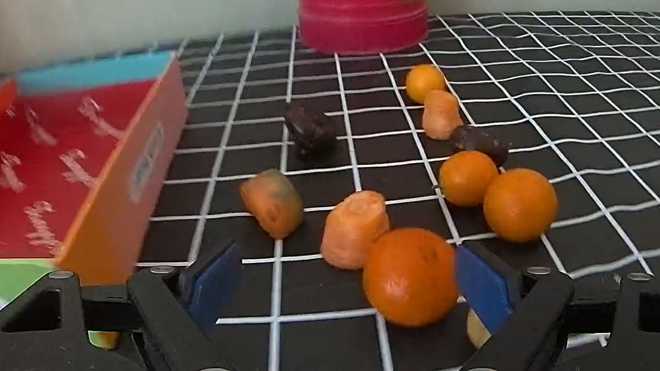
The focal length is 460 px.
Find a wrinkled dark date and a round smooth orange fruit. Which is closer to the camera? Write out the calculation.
Wrinkled dark date: pixel (466, 138), depth: about 26.1 cm
Round smooth orange fruit: pixel (521, 199), depth: about 20.9 cm
Depths: 20.9 < 26.1
Answer: round smooth orange fruit
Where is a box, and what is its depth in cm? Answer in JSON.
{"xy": [50, 174], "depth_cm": 29.0}
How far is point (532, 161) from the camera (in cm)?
28.2
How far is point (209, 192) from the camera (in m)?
0.28
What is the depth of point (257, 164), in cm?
30.1
